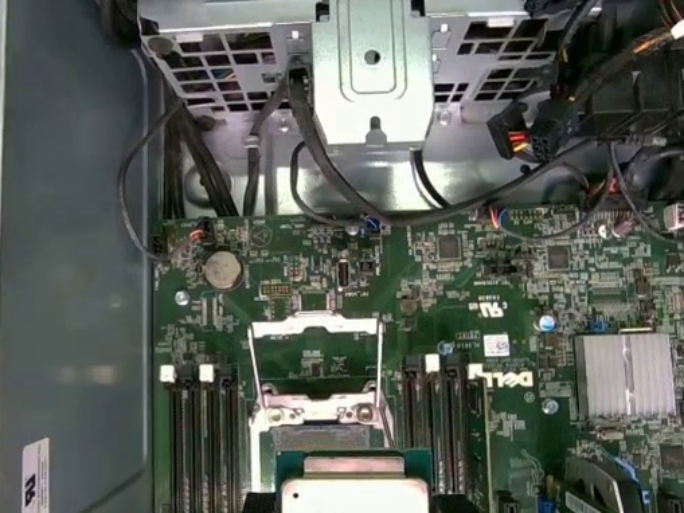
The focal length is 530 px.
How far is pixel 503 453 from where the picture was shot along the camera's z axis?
0.28 metres

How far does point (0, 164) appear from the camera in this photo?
5.69 inches

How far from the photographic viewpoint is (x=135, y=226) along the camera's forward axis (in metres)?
0.27

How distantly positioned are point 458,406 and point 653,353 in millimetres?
103

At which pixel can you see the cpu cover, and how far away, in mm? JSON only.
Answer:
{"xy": [313, 324], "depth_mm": 283}

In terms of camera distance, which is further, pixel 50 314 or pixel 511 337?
pixel 511 337

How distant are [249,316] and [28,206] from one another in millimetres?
139

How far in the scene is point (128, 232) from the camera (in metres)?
0.26

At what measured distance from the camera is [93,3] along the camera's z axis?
23.4 centimetres

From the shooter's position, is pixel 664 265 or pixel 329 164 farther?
pixel 664 265

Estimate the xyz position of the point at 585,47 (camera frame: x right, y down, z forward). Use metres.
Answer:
(0.100, -0.086, 0.228)

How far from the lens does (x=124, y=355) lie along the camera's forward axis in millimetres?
251

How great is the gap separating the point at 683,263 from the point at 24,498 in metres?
0.32

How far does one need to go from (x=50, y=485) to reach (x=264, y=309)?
0.14m

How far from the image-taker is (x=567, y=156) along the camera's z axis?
0.28 meters

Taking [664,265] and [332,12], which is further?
[664,265]

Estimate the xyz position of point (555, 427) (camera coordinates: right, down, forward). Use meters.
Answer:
(0.112, 0.090, 0.279)

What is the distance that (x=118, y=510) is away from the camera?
0.23 m

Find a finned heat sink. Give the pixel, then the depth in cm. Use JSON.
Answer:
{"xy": [622, 375], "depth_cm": 27.4}
